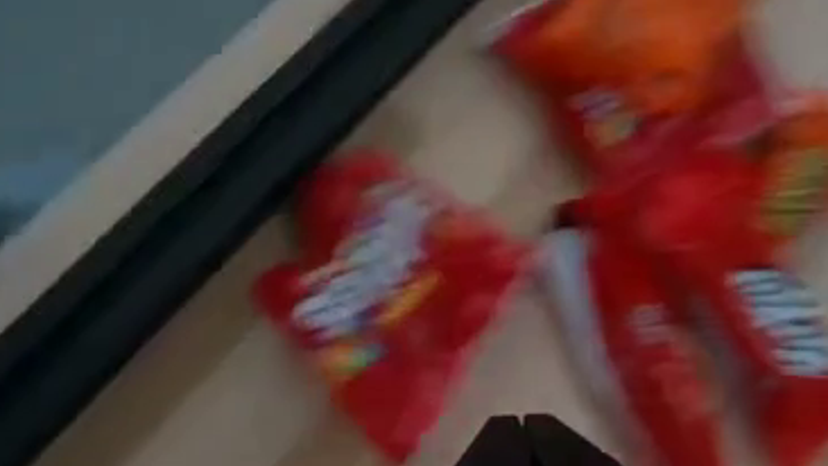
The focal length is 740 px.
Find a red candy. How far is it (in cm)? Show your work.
Pixel: (385, 301)
Endpoints: (303, 256), (467, 357)
Apparent size = √((467 − 303)² + (357 − 256)²) = 193 px
Real size ≈ 4.5 cm
Depth = focal length × real size / apparent size = 740 × 4.5 / 193 = 17.3 cm
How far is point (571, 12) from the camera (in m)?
0.201
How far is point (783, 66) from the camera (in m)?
0.232
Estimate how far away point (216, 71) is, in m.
0.180
